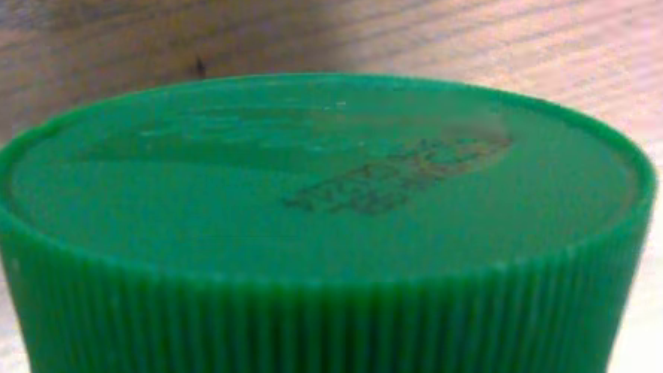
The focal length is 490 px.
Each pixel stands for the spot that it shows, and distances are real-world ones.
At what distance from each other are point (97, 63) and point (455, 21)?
0.321 ft

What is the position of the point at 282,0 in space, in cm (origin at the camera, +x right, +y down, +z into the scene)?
(-1.3, -4.8, 12.8)

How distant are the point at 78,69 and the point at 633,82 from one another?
0.167 metres

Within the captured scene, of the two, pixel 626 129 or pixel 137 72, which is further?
pixel 626 129

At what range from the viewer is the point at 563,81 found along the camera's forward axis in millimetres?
156

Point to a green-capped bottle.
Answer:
(321,248)

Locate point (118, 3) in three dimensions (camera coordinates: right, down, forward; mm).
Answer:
(-53, -45, 119)

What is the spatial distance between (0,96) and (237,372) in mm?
107

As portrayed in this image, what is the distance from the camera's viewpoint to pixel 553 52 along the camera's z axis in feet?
0.502

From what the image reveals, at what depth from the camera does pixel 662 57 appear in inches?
6.40

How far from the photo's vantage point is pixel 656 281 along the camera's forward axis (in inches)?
7.54

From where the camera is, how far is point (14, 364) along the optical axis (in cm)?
13.8

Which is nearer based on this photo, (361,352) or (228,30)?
(361,352)

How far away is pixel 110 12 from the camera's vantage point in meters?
0.119

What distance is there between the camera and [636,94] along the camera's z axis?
16.4cm

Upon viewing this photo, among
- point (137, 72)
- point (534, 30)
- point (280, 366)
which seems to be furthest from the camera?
point (534, 30)

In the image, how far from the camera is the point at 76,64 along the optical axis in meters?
0.120
